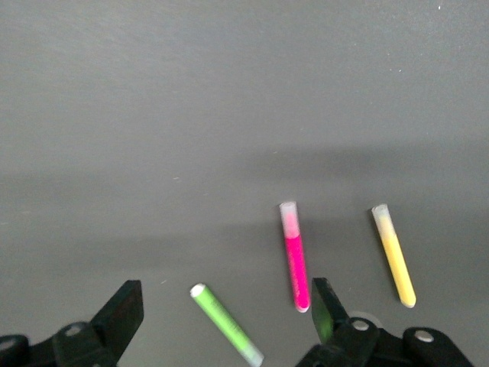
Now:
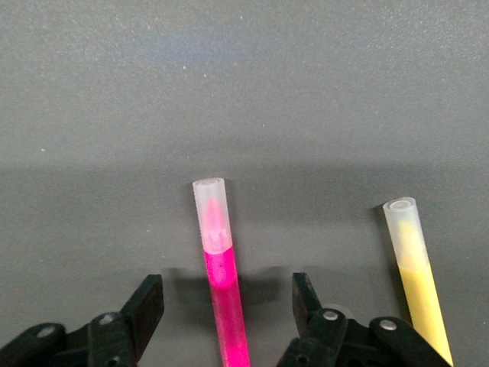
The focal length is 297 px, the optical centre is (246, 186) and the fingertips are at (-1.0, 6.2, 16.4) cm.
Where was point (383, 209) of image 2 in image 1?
[372, 212]
